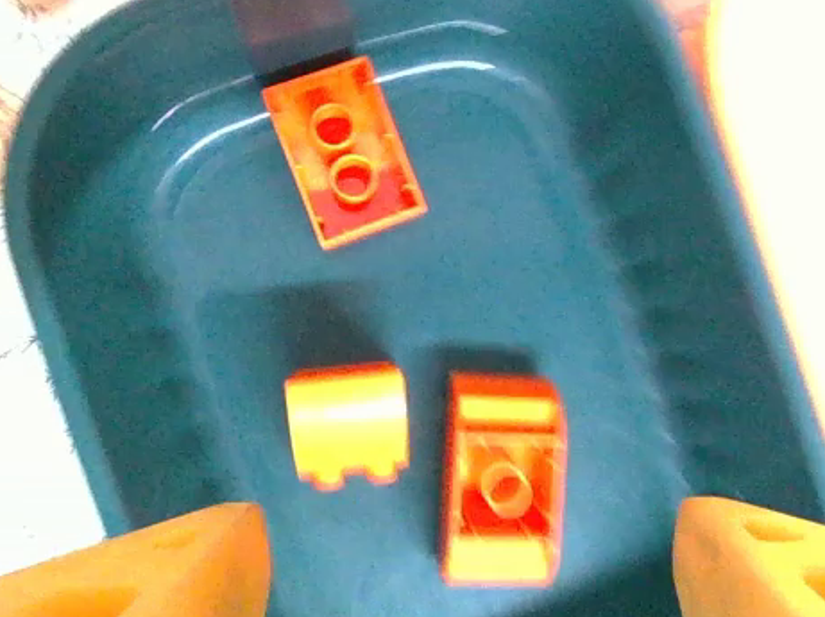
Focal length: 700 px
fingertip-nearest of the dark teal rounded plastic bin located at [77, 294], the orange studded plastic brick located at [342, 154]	The dark teal rounded plastic bin
